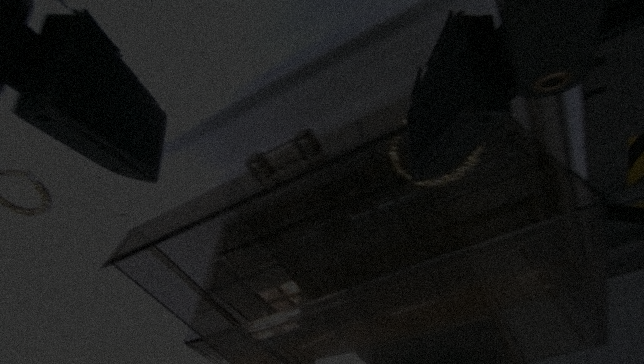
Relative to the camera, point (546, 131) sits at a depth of 14.5 centimeters.
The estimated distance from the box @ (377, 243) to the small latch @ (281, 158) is 7.7 centimeters.
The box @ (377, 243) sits 18.7 centimeters from the camera.
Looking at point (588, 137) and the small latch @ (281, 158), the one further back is point (588, 137).
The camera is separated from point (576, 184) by 14.7 centimeters.
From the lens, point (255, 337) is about 20.3 centimeters away.
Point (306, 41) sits 19.7 centimeters from the camera.
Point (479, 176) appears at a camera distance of 18.5 centimeters.
